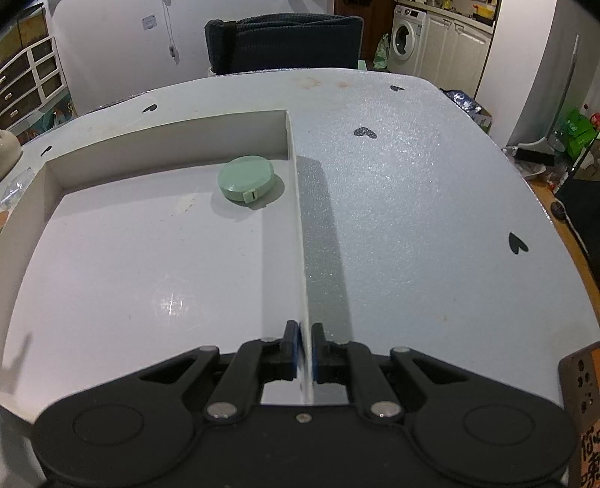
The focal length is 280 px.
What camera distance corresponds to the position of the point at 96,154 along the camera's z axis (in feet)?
0.75

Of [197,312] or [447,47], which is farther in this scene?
[447,47]

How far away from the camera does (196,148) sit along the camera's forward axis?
250 mm

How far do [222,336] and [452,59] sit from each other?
2.20 meters

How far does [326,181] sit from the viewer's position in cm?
24.6

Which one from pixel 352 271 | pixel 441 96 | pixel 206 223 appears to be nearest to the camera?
pixel 352 271

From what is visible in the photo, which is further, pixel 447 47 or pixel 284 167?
pixel 447 47

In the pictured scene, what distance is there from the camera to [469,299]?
181 mm

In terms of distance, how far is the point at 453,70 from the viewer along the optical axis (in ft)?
4.67

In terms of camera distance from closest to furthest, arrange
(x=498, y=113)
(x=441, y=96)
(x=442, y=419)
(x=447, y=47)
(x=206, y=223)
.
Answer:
(x=442, y=419) < (x=206, y=223) < (x=441, y=96) < (x=498, y=113) < (x=447, y=47)

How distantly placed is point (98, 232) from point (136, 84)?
104.0 centimetres

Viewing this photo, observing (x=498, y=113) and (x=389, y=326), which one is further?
(x=498, y=113)

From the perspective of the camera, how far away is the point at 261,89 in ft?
1.21

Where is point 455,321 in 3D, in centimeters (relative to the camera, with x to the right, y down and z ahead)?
(10.4, 4.2, 17.2)

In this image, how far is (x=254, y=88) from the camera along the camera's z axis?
0.37 metres

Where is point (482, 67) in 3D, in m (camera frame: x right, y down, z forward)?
(1.078, -1.182, 1.138)

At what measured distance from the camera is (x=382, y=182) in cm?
24.7

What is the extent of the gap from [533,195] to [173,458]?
1.306 ft

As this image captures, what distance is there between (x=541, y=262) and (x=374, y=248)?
0.586 feet

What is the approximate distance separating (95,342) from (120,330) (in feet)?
0.08

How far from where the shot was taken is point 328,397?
13.3cm

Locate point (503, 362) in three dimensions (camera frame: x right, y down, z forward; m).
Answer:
(0.140, 0.072, 0.152)

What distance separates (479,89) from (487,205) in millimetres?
1680
